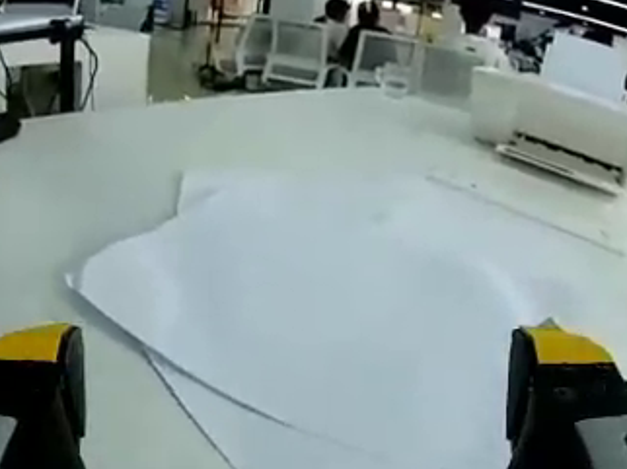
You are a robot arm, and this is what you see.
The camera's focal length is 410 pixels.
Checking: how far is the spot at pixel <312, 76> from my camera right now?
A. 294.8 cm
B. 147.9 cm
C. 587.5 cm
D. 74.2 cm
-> A
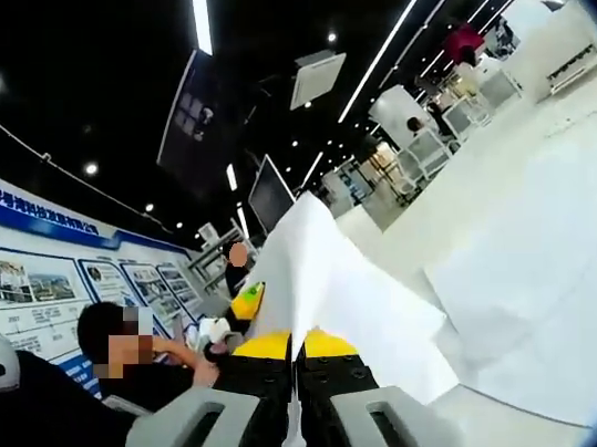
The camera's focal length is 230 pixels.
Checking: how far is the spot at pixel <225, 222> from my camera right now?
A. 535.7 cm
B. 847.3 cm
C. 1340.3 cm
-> A
